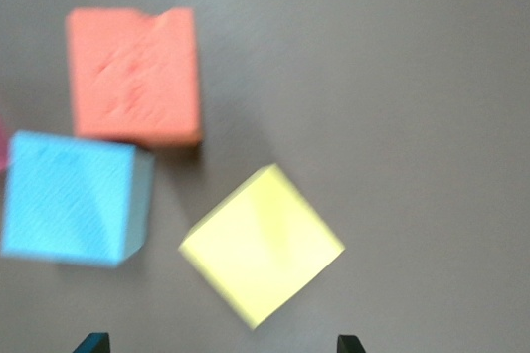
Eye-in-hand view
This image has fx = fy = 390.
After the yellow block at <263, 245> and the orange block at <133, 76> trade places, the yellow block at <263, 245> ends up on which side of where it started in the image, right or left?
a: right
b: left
b
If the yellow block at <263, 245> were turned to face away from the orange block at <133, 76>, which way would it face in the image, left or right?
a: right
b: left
a
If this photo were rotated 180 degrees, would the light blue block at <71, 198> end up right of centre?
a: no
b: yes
b
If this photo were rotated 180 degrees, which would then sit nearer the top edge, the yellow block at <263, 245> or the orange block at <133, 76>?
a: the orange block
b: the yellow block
b
